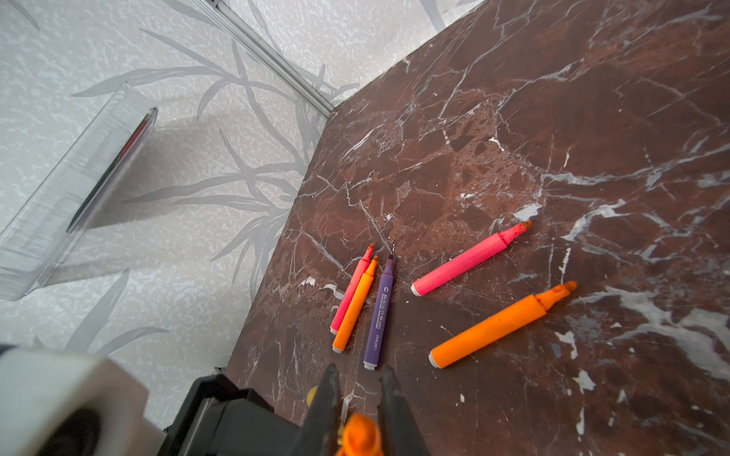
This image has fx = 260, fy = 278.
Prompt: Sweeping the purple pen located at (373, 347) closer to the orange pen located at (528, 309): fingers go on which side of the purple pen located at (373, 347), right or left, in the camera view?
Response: left

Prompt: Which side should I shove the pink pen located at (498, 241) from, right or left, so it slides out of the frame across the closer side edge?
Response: left

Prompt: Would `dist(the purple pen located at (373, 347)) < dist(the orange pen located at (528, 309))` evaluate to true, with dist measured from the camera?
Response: no

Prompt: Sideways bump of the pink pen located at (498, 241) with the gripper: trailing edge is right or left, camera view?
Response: left

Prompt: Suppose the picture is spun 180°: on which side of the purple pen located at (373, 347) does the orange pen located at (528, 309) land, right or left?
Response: left

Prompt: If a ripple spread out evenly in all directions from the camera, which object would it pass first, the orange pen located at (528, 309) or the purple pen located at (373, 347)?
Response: the orange pen

